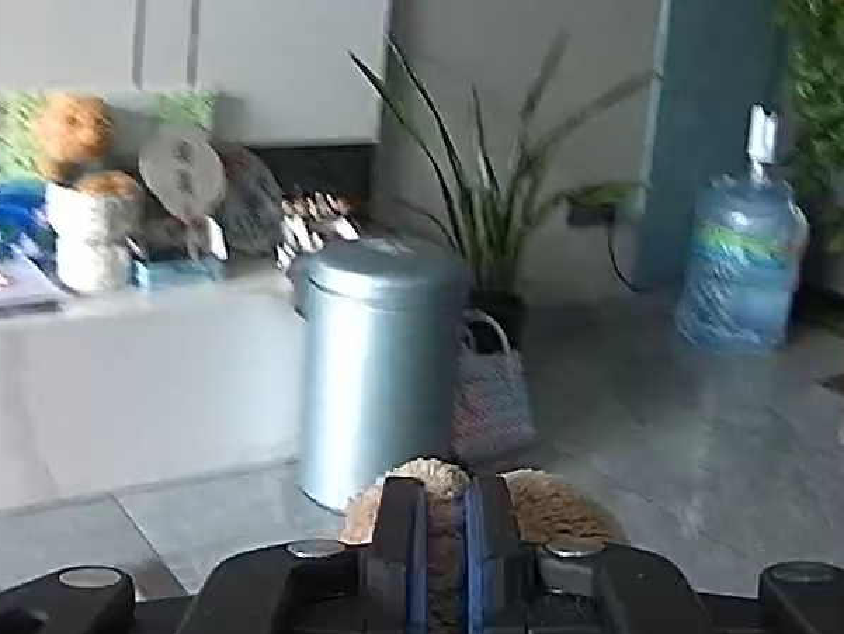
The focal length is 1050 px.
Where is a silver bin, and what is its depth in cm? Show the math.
Position in the image: (384, 307)
Opposite edges: (303, 375), (456, 370)
Size in pixels = √((456 − 303)² + (375 − 370)²) = 153 px
Actual size ≈ 23.5 cm
Depth = focal length × actual size / size in pixels = 1050 × 23.5 / 153 = 161.3 cm
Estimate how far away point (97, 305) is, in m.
1.503
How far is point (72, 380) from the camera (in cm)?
147.2
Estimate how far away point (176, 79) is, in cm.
171.6
